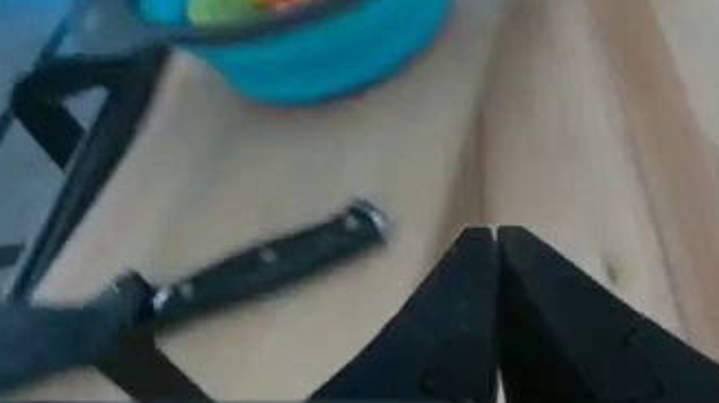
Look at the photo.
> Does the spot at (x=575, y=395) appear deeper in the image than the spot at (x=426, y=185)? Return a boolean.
False
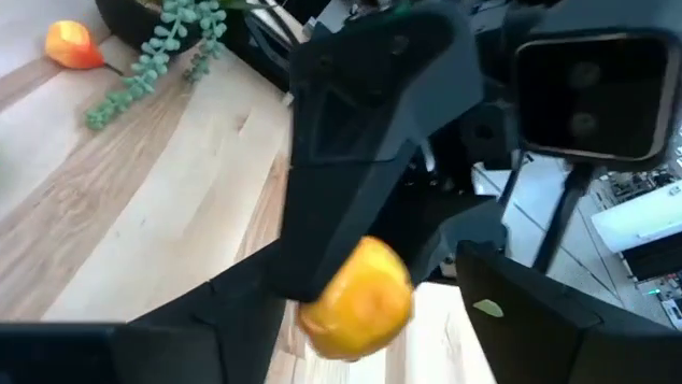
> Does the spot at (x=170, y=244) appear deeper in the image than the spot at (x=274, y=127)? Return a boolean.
False
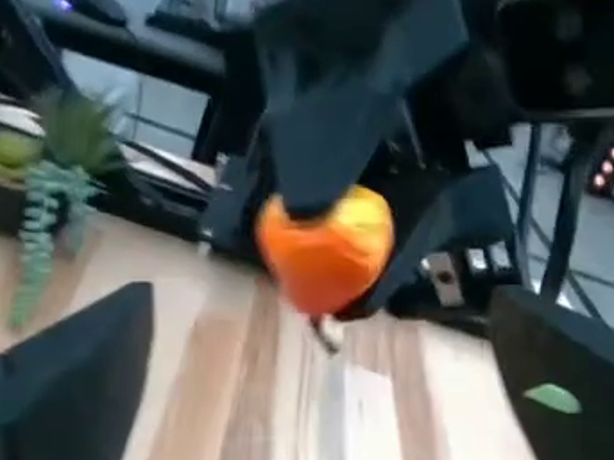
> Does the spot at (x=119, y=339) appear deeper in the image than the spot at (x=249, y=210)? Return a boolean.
False
